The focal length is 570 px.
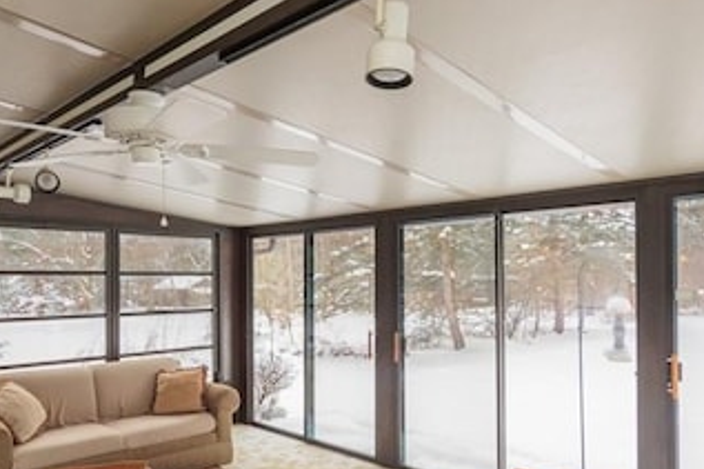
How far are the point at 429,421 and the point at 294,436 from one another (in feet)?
5.59

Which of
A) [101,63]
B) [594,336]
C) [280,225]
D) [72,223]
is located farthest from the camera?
[280,225]

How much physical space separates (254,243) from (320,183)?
2.59m

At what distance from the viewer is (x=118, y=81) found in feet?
8.64

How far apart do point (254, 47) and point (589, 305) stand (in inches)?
123

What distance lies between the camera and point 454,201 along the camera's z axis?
4738 mm

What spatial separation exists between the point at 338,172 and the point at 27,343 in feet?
11.0

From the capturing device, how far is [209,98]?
2780 millimetres

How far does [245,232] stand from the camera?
22.2ft

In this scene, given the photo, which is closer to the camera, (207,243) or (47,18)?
(47,18)

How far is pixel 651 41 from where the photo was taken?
1985 millimetres

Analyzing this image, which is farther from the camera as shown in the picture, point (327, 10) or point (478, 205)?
point (478, 205)

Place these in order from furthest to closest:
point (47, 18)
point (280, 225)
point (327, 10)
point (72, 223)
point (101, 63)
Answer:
point (280, 225) → point (72, 223) → point (101, 63) → point (47, 18) → point (327, 10)

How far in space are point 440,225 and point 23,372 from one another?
371cm

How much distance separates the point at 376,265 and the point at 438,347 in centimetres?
96

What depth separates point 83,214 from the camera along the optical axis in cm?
540

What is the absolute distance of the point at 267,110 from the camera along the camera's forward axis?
9.42 ft

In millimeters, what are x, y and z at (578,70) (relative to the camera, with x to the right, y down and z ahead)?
(826, -588, 2212)

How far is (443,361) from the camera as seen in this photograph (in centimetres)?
488

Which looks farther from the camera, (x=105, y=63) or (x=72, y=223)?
(x=72, y=223)

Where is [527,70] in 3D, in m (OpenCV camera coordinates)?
(0.64, -0.59, 2.23)

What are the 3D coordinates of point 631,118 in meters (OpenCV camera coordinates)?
(1.25, -0.50, 2.70)

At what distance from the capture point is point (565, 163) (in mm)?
3429
